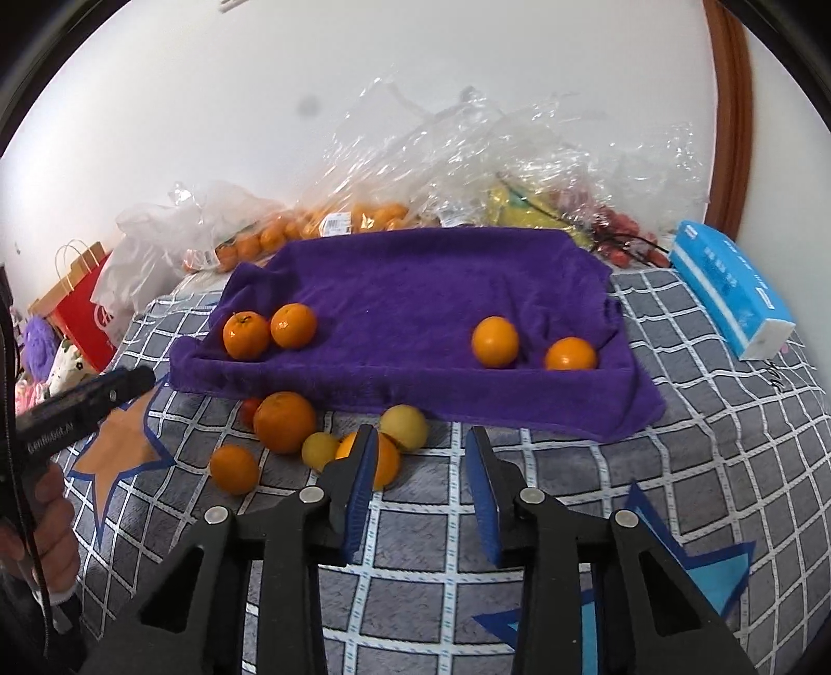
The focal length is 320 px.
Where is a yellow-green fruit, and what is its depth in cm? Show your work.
Position in the image: (402, 422)
Endpoints: (387, 410), (425, 443)
Span in the image = √((425 - 387)² + (443 - 410)²) = 50 px
True span ≈ 2.9 cm
Distance = focal length · true span / span in the image = 320 · 2.9 / 50 = 18.6 cm
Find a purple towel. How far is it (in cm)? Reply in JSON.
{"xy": [399, 303], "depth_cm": 28.8}
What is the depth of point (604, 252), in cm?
31.2
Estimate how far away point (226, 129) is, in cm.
36.9
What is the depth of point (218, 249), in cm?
37.9
